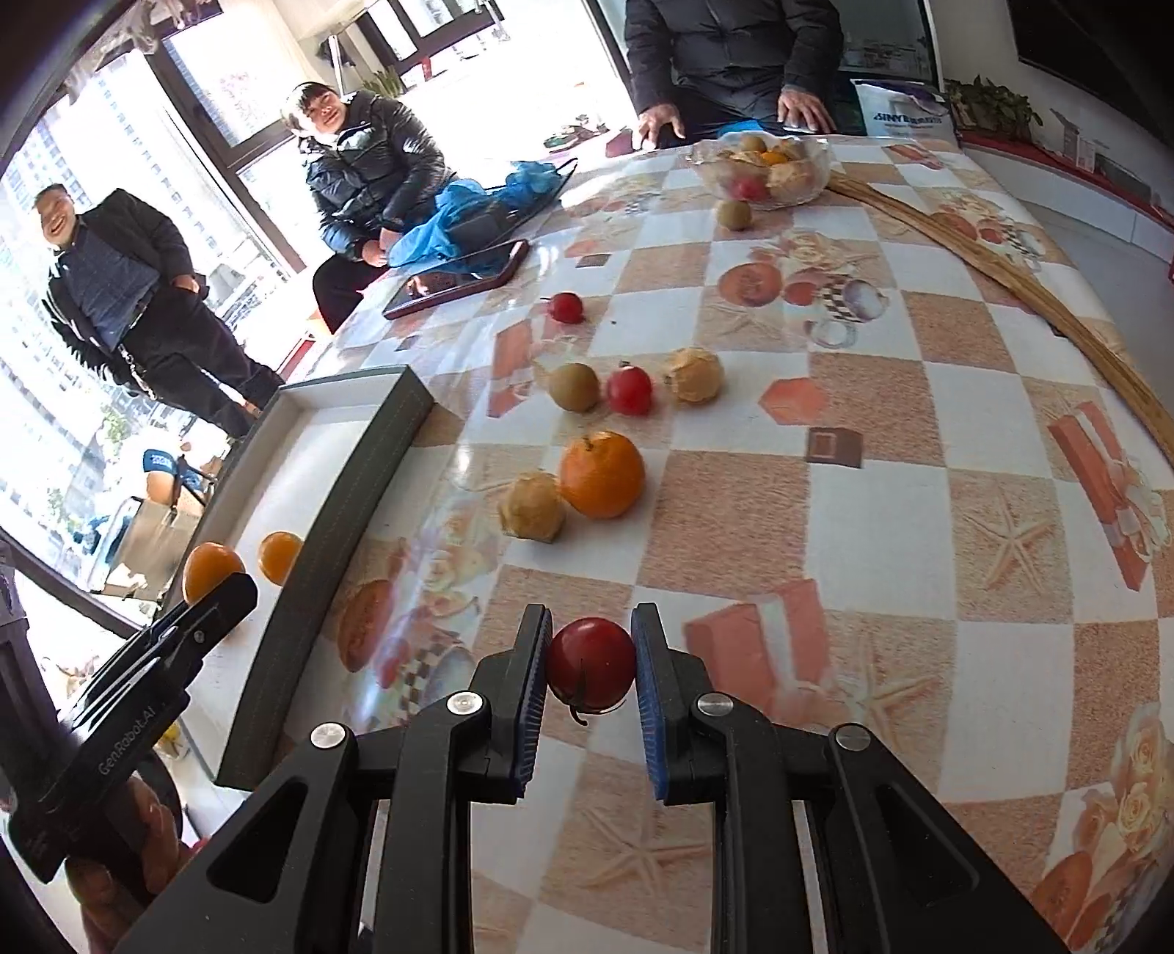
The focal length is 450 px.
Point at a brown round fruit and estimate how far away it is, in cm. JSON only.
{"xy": [574, 386], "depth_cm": 21.9}
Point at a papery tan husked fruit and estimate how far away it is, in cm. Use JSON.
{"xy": [533, 505], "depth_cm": 18.2}
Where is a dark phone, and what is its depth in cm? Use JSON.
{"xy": [459, 279], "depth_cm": 38.3}
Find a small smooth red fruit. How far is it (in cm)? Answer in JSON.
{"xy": [591, 661], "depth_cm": 10.0}
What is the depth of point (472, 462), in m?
0.241
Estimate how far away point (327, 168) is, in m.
0.923
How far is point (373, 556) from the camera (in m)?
0.234
